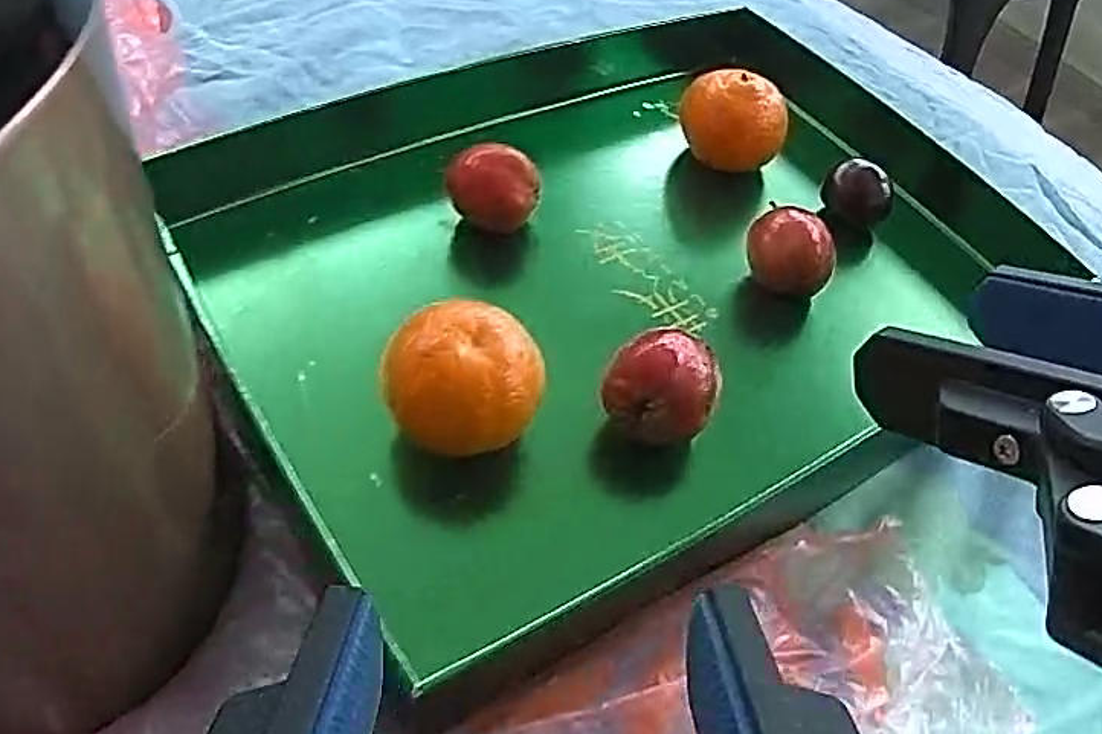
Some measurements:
1. Find the true width of the orange located at <464, 371>.
About 1.8 inches.
2. Quick check: width of the small red apple located at <660, 385>?
About 1.4 inches.
3. checking depth order, the green tray or the orange located at <464, 371> nearer the camera?
The orange.
4. What is the true 3D distance from the green tray located at <312, 228> to the small red apple located at <660, 385>?
About 5.8 inches.
